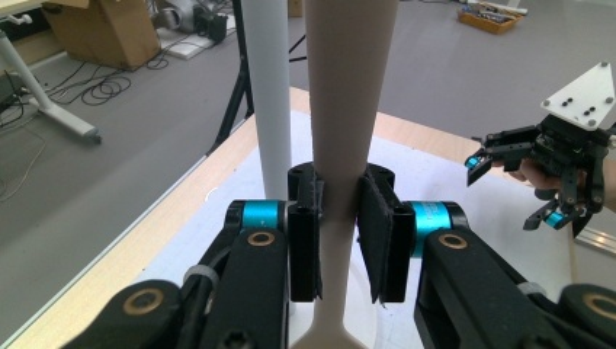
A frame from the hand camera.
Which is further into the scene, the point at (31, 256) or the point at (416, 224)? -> the point at (31, 256)
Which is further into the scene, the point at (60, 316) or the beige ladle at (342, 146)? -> the point at (60, 316)
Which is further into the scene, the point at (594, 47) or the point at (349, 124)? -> the point at (594, 47)
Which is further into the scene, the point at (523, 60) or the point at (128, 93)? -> the point at (523, 60)
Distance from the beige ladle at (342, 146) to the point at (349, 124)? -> 7 millimetres
